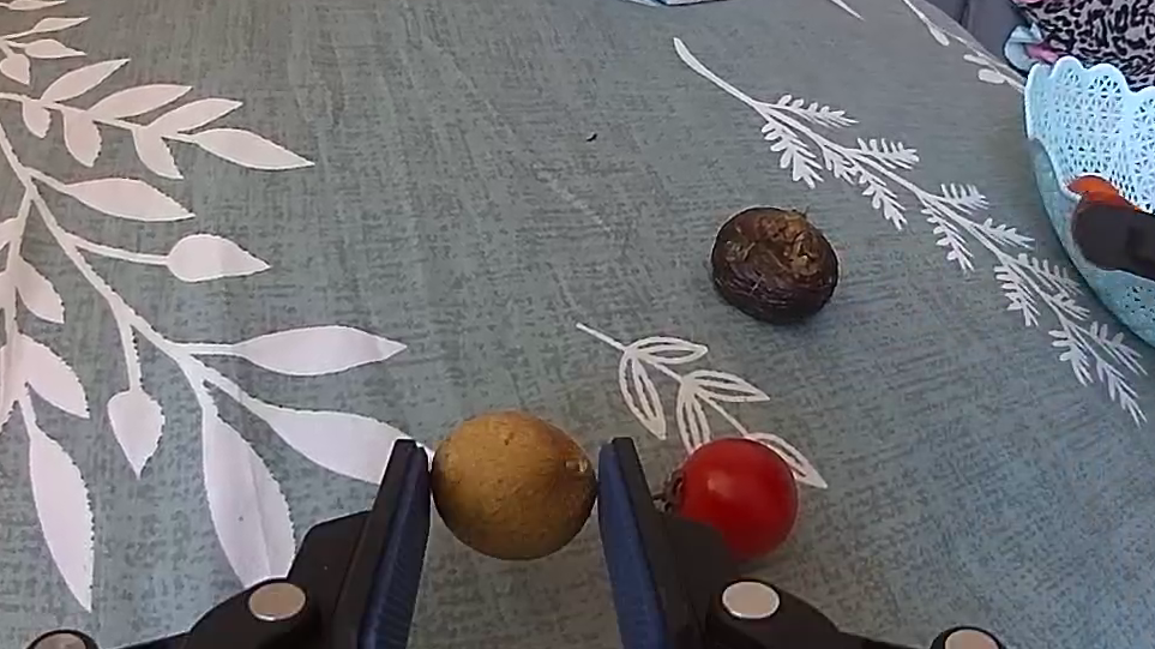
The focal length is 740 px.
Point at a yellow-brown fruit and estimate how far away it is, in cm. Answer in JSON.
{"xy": [513, 486], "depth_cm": 11.4}
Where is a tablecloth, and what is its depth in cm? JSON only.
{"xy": [329, 151], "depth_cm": 23.9}
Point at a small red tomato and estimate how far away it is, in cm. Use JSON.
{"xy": [734, 496], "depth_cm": 14.5}
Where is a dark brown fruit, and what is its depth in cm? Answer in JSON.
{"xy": [774, 268], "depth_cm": 20.7}
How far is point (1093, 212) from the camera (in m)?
0.174
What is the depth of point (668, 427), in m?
0.182
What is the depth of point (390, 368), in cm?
18.0
